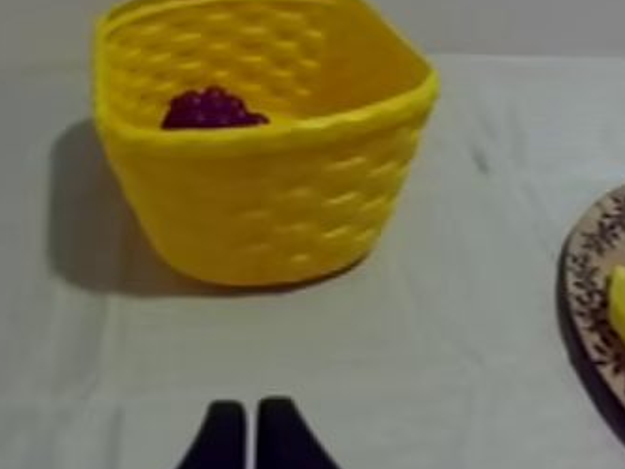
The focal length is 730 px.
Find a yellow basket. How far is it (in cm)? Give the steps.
Position in the image: (263, 199)
Edge pixels: (100, 133), (419, 133)
Span in pixels = 419 - 100 = 319 px
Real span ≈ 16.7 cm
Distance = focal length * real span / span in pixels = 730 * 16.7 / 319 = 38.2 cm
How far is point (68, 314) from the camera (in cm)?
41.5
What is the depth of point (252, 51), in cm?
54.5
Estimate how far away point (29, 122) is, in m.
0.599
